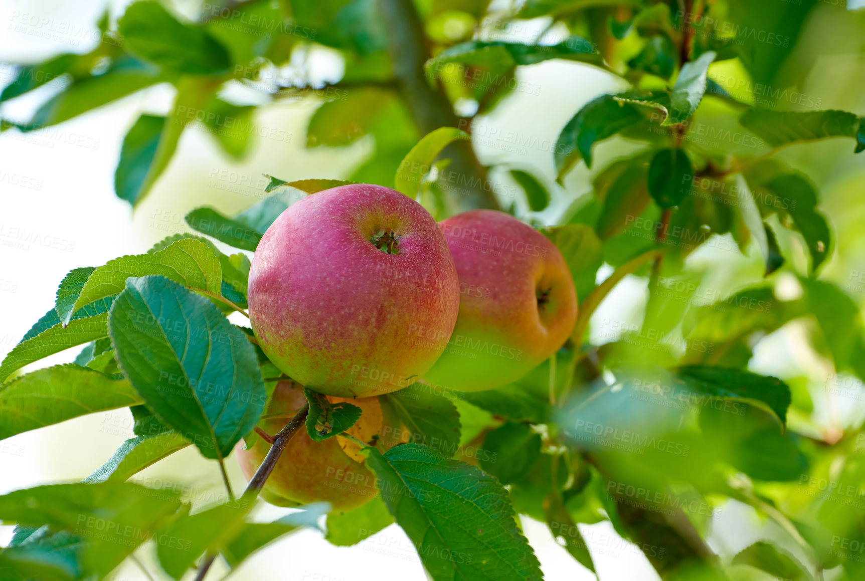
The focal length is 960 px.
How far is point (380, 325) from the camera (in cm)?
32.9
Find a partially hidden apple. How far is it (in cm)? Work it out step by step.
Location: (353, 292)
Opposite edges: (325, 393), (384, 188)
Size in pixels = sqrt((384 - 325)^2 + (393 - 188)^2) = 213 px
Actual size ≈ 7.5 cm
Depth = focal length * actual size / size in pixels = 960 * 7.5 / 213 = 33.8 cm
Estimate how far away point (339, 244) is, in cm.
33.2
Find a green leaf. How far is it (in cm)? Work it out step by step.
Location: (188, 362)
Opposite edges: (127, 281), (241, 435)
Size in pixels = sqrt((241 - 127)^2 + (435 - 281)^2) = 192 px
Actual size ≈ 6.4 cm
Depth = focal length * actual size / size in pixels = 960 * 6.4 / 192 = 32.0 cm
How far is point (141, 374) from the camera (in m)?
0.313
